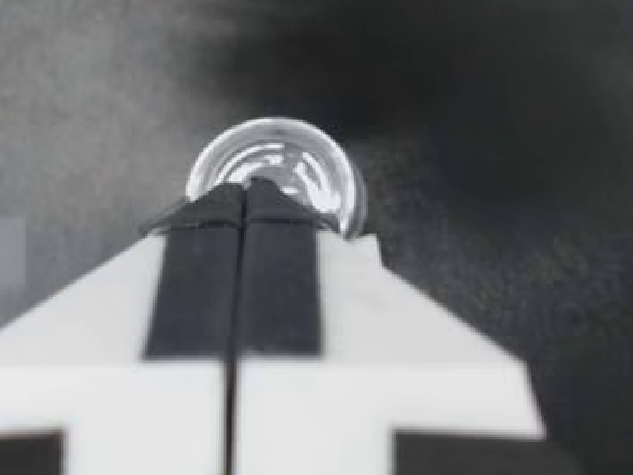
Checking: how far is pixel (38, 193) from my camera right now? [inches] Approx. 12.3 inches.
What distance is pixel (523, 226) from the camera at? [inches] Approx. 11.6 inches.
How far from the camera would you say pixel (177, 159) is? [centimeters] Approx. 31.2 centimeters.
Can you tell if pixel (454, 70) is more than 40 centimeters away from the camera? No.
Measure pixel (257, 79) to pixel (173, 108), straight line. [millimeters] Approx. 27 millimeters.
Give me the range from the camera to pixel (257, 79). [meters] Approx. 0.318 meters.
